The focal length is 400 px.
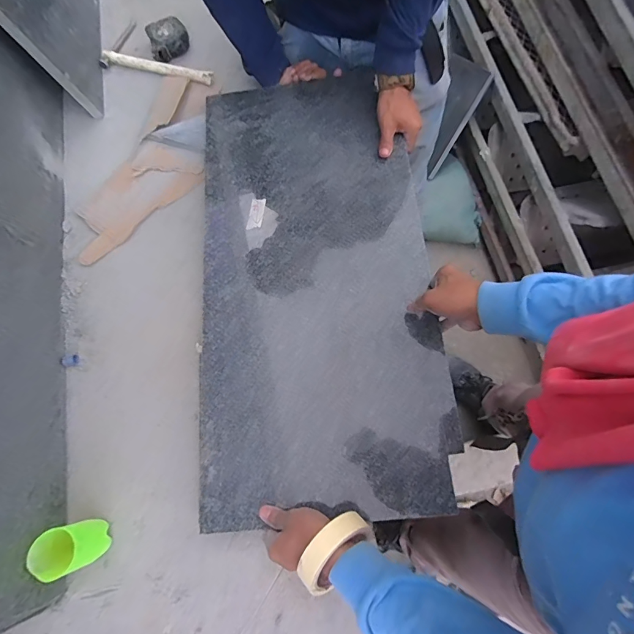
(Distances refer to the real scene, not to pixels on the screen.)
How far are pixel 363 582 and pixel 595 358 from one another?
308mm

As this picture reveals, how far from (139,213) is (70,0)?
504 mm

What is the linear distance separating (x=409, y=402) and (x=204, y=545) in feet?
1.155

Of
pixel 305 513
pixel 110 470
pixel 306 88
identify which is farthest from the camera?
pixel 306 88

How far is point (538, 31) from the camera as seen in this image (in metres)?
1.127

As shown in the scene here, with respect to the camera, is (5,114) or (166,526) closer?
(166,526)

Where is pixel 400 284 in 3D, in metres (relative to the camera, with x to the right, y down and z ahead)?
(0.129, -0.051, 0.615)

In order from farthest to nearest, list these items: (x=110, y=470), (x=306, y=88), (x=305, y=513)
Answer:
(x=306, y=88), (x=110, y=470), (x=305, y=513)

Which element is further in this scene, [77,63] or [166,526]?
[77,63]

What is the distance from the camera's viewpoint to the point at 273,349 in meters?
0.596

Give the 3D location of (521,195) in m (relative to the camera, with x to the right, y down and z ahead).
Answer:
(0.679, -0.403, 1.318)

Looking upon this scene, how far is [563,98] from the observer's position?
109.2 cm

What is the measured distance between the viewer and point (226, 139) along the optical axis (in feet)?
2.421

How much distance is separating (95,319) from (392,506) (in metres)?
0.560

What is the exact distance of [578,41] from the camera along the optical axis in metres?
1.007

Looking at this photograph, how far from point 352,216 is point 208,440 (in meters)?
0.415

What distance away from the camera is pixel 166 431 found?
64.3 centimetres

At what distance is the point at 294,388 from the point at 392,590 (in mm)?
269

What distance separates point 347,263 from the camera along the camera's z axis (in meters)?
0.636

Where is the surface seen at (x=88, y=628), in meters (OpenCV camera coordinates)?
(-0.306, 0.417, 0.532)

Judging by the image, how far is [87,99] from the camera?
2.590ft

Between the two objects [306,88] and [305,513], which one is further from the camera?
[306,88]

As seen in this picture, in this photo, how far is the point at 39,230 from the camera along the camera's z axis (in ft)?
2.148
